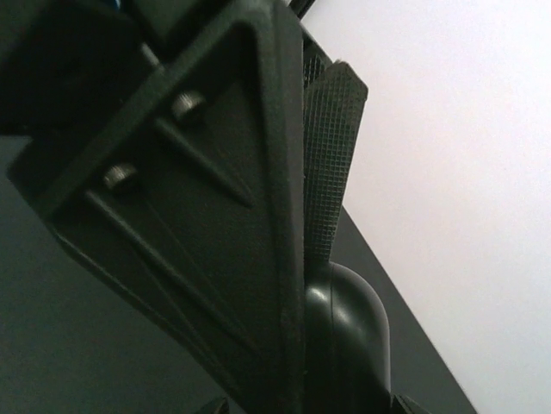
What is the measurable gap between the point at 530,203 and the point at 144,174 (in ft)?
2.128

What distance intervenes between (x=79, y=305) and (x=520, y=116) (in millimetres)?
646

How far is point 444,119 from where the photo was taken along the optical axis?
25.05 inches

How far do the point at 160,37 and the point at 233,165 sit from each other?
25 millimetres

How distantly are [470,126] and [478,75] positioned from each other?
0.083m

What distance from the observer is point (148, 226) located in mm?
81

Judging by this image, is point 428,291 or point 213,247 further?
point 428,291

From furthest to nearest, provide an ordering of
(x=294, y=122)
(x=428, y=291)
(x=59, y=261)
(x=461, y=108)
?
(x=428, y=291) > (x=461, y=108) > (x=59, y=261) > (x=294, y=122)

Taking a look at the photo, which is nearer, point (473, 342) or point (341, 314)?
point (341, 314)

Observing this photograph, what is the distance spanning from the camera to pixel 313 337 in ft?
0.298

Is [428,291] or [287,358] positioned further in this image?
[428,291]

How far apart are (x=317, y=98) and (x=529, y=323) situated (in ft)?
2.184

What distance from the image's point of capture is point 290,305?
0.268 feet

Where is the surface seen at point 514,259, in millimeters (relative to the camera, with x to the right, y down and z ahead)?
(395, 86, 587)

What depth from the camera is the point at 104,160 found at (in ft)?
0.243

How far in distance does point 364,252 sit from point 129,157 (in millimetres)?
681

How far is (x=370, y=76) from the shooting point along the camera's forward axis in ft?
2.361

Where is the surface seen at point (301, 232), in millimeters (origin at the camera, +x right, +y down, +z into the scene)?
(6, 6, 81)

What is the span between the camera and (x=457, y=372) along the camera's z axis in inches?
26.35

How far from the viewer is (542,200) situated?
55.1 centimetres

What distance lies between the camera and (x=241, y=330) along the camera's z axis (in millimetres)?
85

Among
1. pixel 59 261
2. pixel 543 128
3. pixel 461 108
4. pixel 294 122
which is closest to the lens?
pixel 294 122

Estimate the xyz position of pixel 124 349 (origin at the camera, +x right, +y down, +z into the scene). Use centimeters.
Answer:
(-14.1, 13.4, 35.8)
